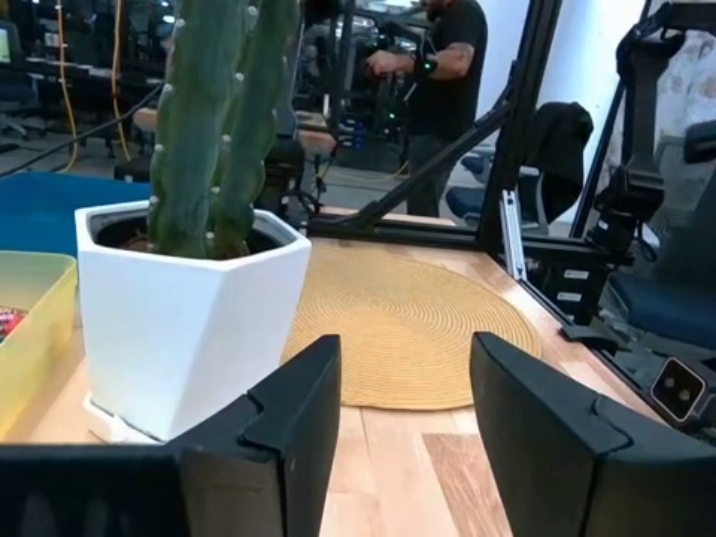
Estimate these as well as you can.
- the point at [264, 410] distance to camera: 7 cm.
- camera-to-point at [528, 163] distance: 261 cm.
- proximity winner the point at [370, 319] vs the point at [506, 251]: The point at [370, 319].
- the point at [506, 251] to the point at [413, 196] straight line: 22 cm.
